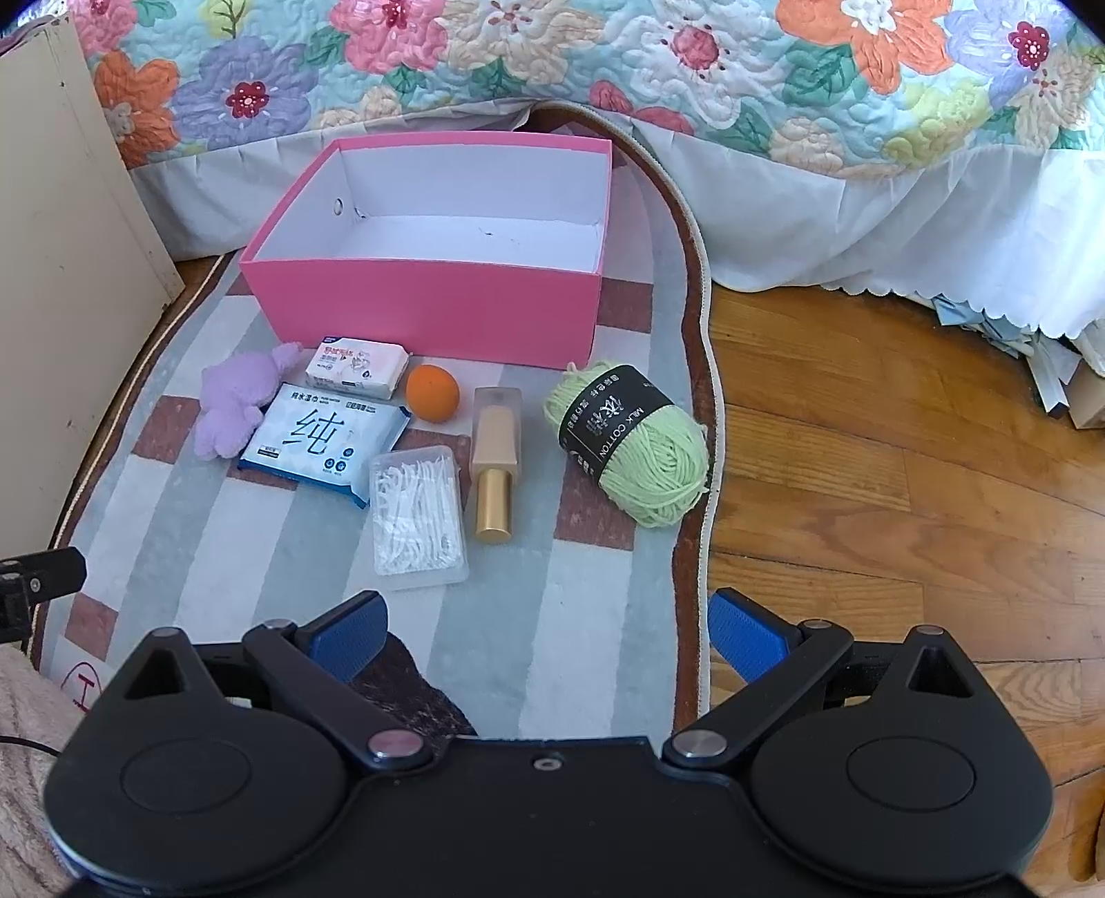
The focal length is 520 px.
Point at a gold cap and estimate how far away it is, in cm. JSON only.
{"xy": [492, 490], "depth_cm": 33.8}
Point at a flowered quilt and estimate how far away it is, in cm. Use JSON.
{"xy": [846, 88], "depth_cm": 27.1}
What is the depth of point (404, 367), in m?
0.399
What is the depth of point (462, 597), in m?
0.325
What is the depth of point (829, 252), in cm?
42.9
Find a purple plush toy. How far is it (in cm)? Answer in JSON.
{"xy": [239, 385], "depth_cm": 35.9}
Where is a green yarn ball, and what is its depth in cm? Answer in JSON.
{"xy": [654, 478], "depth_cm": 31.5}
